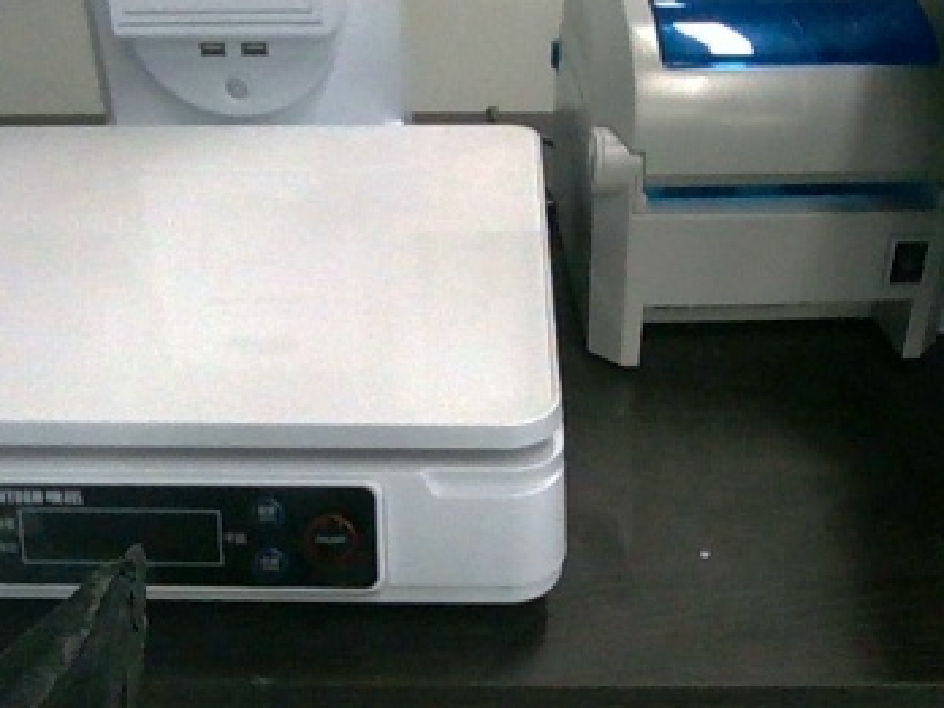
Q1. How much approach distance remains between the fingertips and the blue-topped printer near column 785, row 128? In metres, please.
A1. 0.386 metres

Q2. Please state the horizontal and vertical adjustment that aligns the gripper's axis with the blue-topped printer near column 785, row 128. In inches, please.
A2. right: 4.7 inches; down: 3.5 inches

